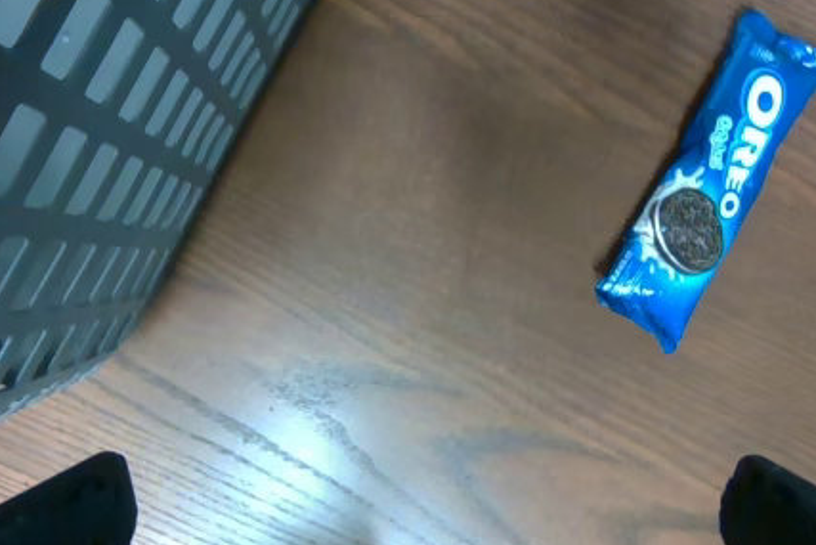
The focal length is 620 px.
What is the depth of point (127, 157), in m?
0.229
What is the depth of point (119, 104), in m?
0.199
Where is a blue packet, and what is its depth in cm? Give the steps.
Pixel: (774, 69)
Endpoints: (631, 319), (790, 37)
Apparent span = sqrt((790 - 631)**2 + (319 - 37)**2) = 324 px
Physical span ~ 19.1 cm
Depth = focal length * physical span / apparent span = 620 * 19.1 / 324 = 36.5 cm
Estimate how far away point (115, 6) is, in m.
0.167
